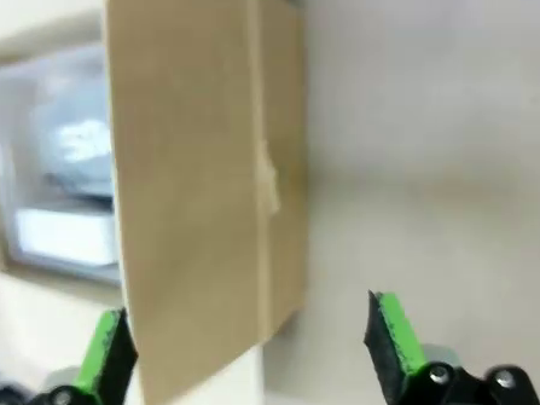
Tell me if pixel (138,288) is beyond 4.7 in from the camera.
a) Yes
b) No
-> a
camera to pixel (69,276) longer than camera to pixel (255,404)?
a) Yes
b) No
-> a
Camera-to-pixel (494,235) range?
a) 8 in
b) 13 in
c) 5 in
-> b
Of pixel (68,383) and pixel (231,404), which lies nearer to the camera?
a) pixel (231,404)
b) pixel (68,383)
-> b
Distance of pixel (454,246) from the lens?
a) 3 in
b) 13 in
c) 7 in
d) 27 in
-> b
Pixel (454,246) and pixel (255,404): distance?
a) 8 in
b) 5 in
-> a
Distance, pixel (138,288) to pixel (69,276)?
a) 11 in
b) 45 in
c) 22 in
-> a
